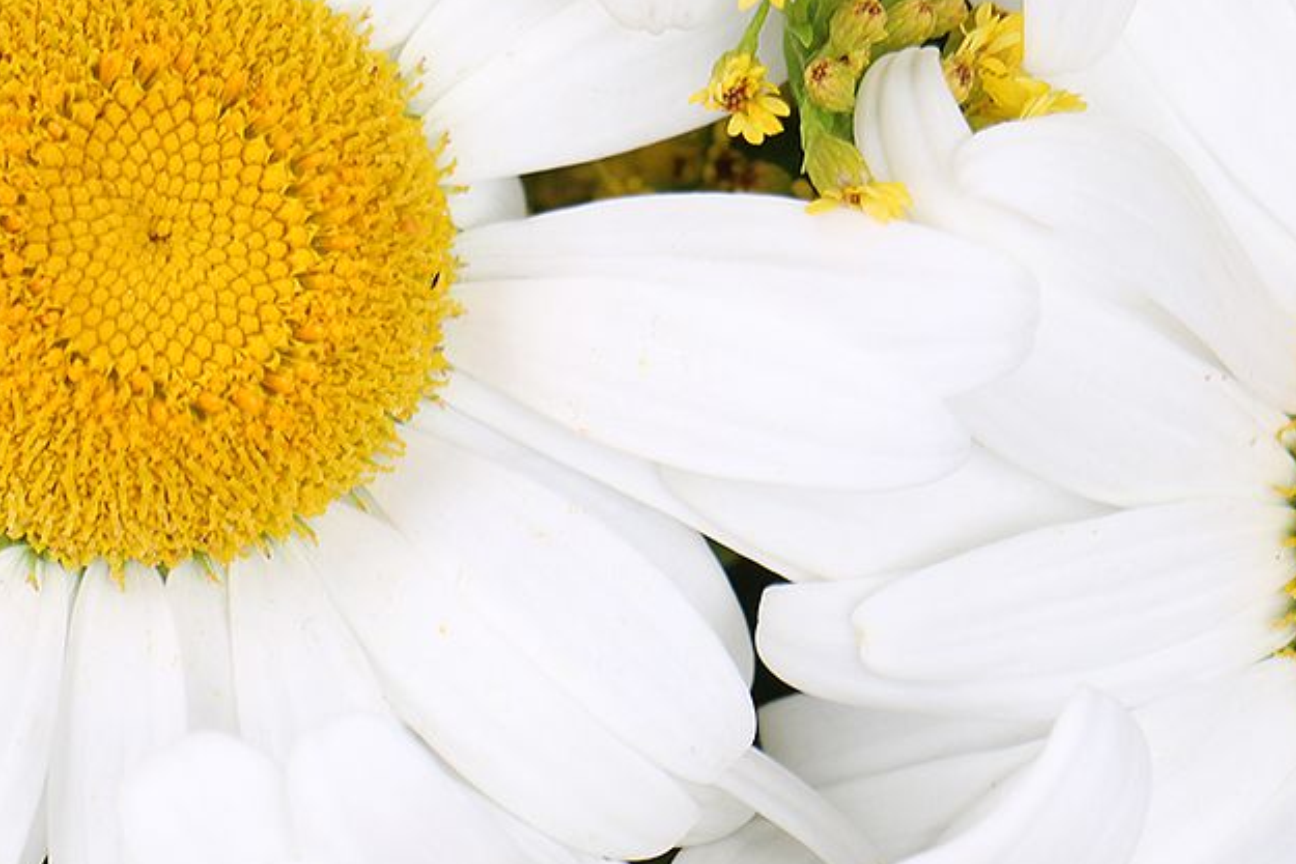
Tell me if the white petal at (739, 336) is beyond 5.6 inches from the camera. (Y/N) Y.
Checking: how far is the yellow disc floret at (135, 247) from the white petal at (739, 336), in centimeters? It comes to 2.6 centimeters.
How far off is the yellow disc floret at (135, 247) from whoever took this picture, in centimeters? Roughly 18.5 centimeters from the viewpoint.
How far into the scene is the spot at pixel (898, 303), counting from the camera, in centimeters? It's 18.5 centimeters away.
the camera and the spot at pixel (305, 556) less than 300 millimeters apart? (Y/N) Y.
